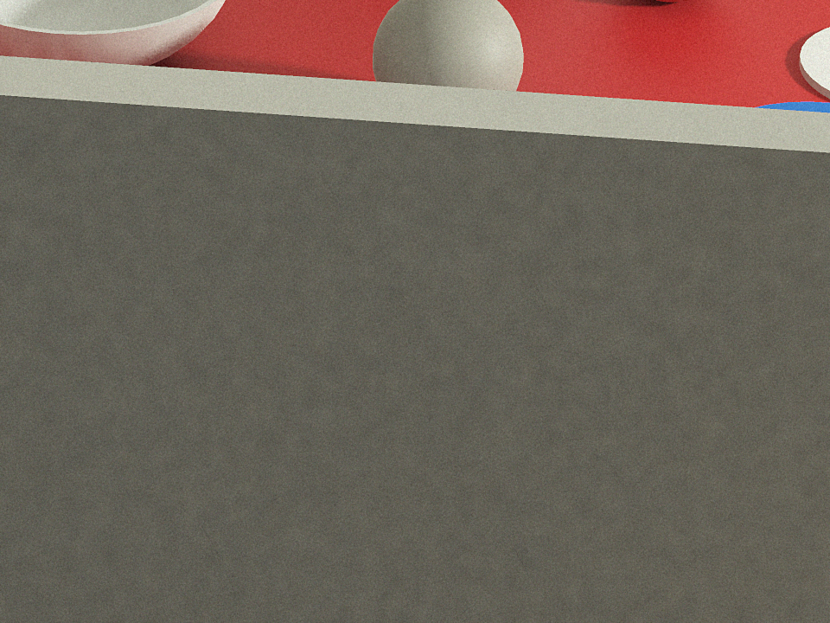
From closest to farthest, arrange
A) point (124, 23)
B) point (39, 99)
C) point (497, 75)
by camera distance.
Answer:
point (39, 99)
point (497, 75)
point (124, 23)

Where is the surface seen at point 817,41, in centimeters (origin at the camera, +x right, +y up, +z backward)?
(19.2, 12.9, -123.2)

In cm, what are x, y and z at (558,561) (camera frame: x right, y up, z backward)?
(3.7, -6.6, -67.6)

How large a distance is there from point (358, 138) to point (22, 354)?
109 mm

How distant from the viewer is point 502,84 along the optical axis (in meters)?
1.12

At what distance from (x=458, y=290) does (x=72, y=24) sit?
0.62 metres

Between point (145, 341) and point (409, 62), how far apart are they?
480 millimetres

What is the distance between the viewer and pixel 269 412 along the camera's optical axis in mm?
658

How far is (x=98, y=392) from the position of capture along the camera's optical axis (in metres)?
0.66

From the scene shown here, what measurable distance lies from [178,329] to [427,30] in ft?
1.58

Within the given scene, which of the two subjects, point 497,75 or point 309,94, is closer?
point 309,94

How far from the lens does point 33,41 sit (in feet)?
3.73

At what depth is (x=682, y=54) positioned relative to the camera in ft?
4.01

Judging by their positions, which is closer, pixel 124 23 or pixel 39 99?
pixel 39 99

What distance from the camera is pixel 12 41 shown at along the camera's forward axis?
44.93 inches

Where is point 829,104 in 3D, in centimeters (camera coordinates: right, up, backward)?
(18.2, 9.1, -113.5)

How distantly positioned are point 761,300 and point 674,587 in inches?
3.58

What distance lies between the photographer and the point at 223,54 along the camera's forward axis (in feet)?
3.96

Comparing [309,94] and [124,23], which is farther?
[124,23]

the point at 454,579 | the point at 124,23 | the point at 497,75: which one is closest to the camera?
the point at 454,579

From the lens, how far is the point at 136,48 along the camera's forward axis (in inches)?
45.10

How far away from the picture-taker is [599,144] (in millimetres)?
609

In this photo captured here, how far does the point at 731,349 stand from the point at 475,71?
0.49 meters
